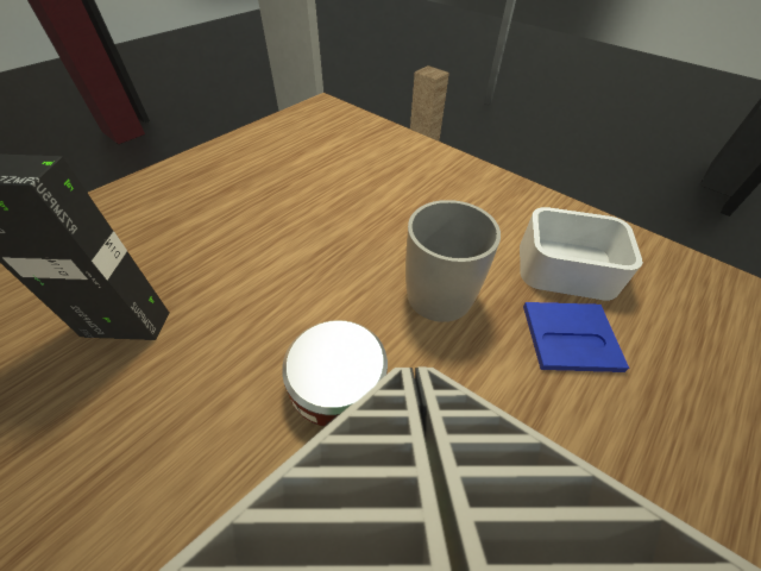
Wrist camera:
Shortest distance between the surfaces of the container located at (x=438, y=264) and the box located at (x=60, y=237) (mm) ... 232
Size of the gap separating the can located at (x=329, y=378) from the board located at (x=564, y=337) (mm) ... 139
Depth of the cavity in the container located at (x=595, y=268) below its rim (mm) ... 41
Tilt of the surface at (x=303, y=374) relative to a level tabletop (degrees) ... 0
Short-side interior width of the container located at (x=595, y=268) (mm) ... 70
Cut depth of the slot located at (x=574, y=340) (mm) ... 4
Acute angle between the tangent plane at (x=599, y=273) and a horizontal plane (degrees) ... 90
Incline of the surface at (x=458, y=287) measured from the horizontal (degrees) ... 88
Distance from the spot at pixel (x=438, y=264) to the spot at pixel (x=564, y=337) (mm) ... 152
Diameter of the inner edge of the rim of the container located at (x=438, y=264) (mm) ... 72
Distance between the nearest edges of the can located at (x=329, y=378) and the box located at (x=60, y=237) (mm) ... 134
